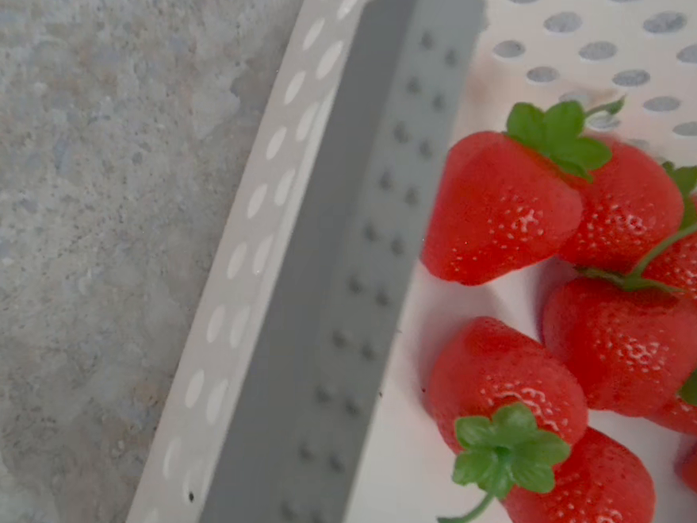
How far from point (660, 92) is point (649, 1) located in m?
0.036

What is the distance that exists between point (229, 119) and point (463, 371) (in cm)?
9.2

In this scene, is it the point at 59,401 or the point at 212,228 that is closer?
the point at 59,401

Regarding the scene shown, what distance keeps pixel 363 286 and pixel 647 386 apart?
14.7cm

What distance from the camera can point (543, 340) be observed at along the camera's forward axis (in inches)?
8.04

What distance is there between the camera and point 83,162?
124 mm

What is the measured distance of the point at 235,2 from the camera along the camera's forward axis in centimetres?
15.3

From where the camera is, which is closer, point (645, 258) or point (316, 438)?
point (316, 438)

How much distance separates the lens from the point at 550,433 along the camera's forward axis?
6.33 inches

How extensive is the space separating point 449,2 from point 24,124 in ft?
0.326

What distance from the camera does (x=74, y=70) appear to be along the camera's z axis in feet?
0.406

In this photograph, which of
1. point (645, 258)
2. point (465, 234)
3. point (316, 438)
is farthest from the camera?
point (645, 258)

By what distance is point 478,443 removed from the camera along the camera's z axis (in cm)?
15.7

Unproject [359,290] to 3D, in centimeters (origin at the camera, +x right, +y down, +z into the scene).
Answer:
(0.1, 0.3, 6.6)

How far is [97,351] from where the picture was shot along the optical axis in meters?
0.124

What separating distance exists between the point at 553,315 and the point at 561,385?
3.6 centimetres

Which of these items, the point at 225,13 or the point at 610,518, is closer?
the point at 225,13

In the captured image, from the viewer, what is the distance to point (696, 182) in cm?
21.6

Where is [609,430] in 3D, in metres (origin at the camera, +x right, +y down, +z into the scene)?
(0.085, 0.055, 0.224)

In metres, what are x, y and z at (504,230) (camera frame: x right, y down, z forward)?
(0.038, -0.008, 0.162)

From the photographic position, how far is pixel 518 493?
174 millimetres

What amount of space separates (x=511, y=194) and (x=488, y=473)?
0.227 feet

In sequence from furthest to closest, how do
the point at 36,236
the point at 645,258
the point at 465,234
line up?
the point at 645,258 → the point at 465,234 → the point at 36,236
